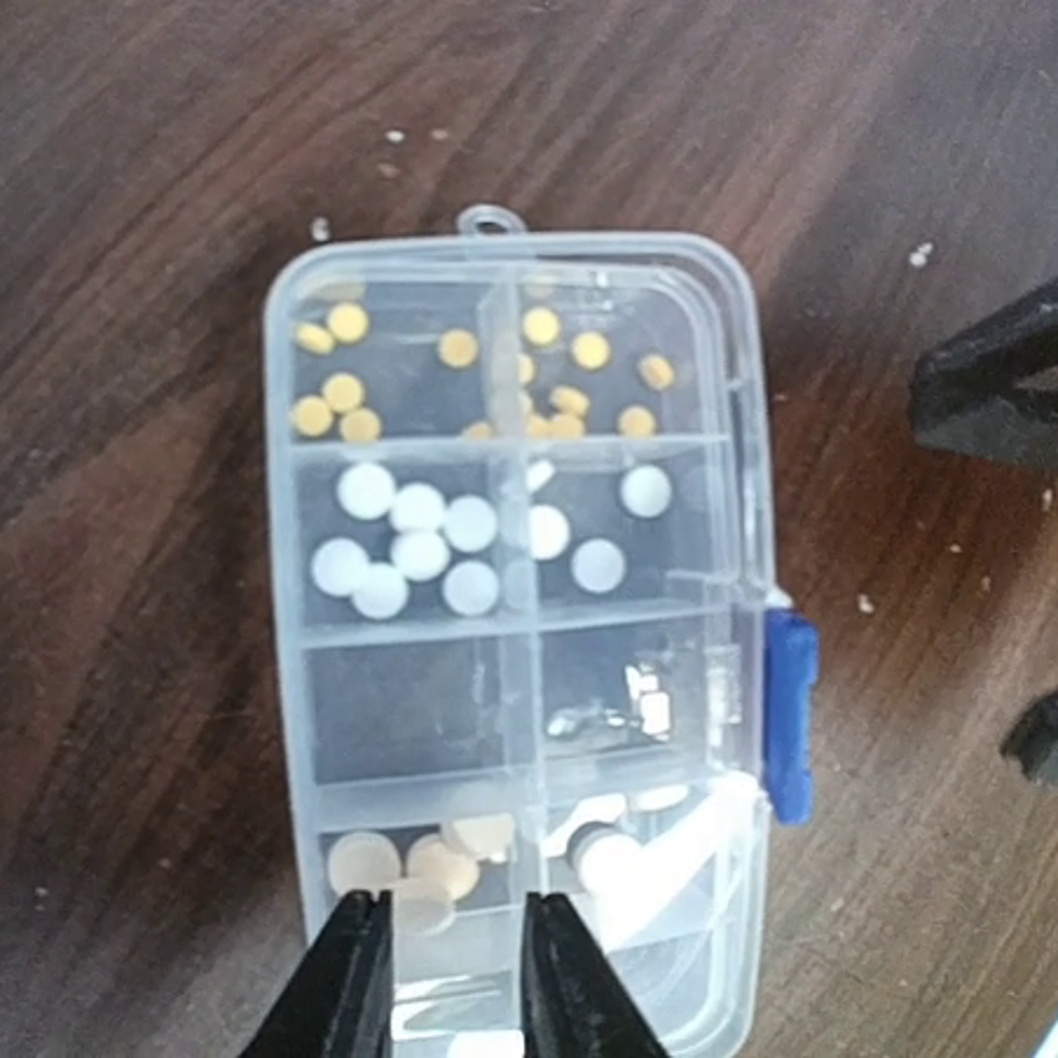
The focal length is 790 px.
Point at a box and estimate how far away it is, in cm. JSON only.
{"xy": [511, 251], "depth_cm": 11.2}
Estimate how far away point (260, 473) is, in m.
0.117
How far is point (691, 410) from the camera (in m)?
0.116
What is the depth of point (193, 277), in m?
0.116
